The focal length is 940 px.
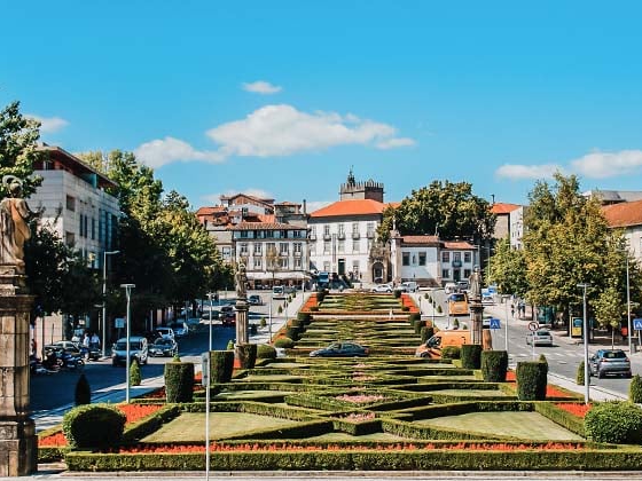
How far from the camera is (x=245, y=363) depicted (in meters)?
47.9

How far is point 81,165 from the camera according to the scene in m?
79.7

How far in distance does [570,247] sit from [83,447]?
5788cm

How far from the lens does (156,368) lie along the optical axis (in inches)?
2201

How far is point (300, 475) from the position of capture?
2235 cm

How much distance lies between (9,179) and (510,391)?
70.2 ft

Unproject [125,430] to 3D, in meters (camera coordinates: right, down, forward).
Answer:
(-5.38, 5.23, 26.12)

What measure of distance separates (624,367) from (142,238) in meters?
45.4

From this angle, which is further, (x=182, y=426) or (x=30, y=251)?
(x=30, y=251)

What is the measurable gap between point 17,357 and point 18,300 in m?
1.38

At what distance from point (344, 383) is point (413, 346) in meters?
23.1

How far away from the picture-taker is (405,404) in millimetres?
32460

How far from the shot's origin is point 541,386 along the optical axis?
33750 millimetres

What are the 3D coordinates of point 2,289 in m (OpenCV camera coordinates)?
(-7.71, 1.18, 23.08)

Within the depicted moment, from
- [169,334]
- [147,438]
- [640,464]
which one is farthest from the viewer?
[169,334]

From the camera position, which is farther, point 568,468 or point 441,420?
point 441,420

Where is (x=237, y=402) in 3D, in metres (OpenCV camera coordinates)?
(-2.97, 5.80, 33.79)

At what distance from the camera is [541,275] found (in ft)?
254

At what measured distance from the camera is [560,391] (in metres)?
37.1

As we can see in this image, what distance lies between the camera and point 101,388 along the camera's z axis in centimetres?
4382

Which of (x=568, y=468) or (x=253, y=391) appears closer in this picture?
(x=568, y=468)

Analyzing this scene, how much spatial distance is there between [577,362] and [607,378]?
10.8m

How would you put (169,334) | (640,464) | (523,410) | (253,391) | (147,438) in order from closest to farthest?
(640,464) → (147,438) → (523,410) → (253,391) → (169,334)
